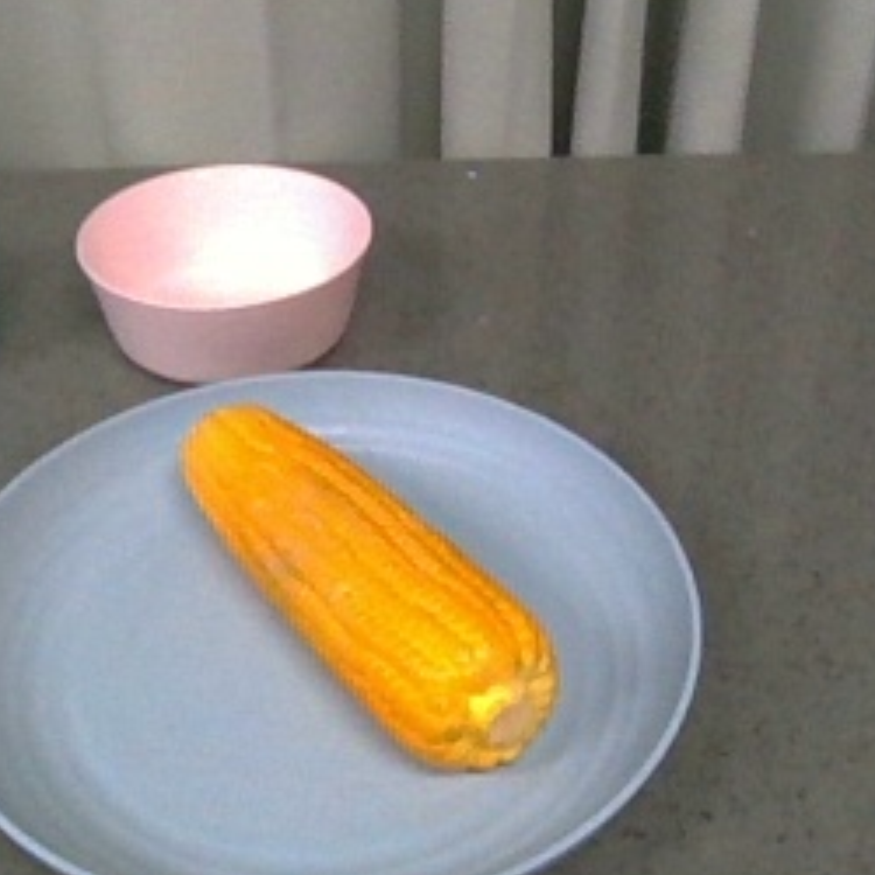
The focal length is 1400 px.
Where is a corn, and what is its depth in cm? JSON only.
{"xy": [369, 582], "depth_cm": 38.7}
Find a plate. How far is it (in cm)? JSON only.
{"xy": [162, 722], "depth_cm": 39.9}
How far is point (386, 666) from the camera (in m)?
0.37
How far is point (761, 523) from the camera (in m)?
0.48
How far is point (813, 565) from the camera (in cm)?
45.9
